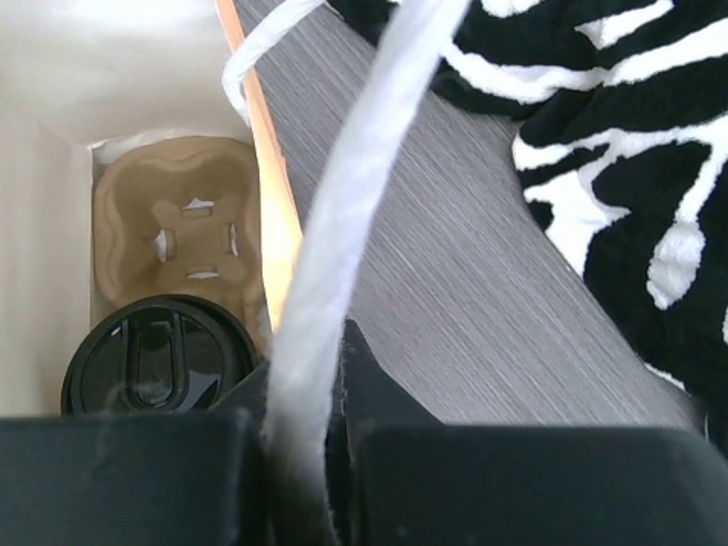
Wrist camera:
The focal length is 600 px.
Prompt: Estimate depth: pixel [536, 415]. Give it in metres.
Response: 0.402 metres

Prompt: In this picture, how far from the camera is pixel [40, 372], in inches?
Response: 10.8 inches

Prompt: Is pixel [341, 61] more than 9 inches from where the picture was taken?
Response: yes

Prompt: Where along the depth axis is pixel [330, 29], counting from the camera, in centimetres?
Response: 43.2 centimetres

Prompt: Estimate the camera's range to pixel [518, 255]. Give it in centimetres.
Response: 42.1 centimetres

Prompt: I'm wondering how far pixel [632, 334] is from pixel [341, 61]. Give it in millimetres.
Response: 280 millimetres

